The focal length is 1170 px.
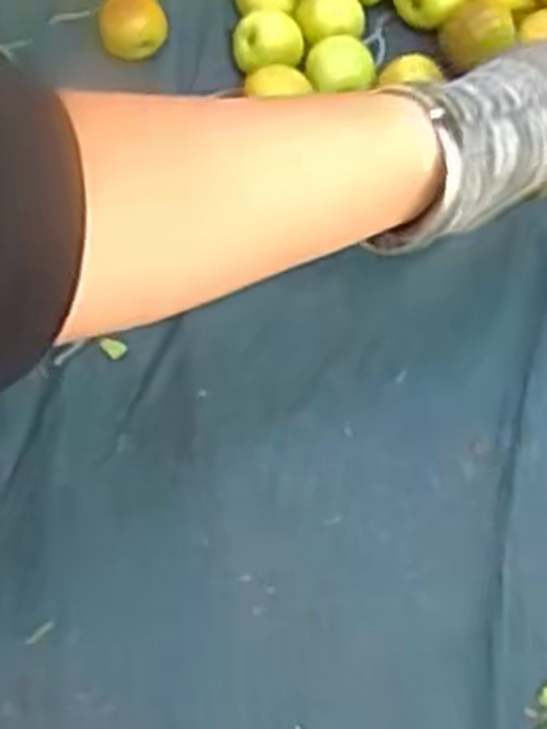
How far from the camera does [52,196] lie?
341 millimetres

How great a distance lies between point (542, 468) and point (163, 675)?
0.543 feet

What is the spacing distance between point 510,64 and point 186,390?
0.179 m

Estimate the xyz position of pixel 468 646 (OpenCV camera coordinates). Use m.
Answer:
(0.070, 0.102, 0.440)

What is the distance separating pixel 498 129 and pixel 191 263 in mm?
120

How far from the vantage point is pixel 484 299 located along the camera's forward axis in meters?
0.501

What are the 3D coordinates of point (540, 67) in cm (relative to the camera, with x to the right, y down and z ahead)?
(9.7, -10.9, 43.6)

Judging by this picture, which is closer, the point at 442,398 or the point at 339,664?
the point at 339,664

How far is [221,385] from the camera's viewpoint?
482 millimetres

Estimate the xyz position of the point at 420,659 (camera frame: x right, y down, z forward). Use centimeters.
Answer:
(5.3, 10.7, 43.9)

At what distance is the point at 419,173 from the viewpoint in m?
0.414

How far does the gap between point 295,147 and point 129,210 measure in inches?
2.49

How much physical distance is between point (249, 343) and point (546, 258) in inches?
5.13

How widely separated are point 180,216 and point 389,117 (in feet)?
0.276

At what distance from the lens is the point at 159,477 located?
0.463 meters

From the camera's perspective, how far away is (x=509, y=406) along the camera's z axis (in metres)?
0.478

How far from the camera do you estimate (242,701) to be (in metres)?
0.430

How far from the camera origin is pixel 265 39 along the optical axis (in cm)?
53.9

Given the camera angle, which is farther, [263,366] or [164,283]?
[263,366]

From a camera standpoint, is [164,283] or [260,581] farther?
[260,581]

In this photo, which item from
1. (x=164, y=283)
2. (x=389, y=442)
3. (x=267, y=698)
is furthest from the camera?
(x=389, y=442)

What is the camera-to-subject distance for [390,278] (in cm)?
51.2

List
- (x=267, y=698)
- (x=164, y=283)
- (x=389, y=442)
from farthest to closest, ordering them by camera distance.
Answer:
(x=389, y=442) > (x=267, y=698) > (x=164, y=283)
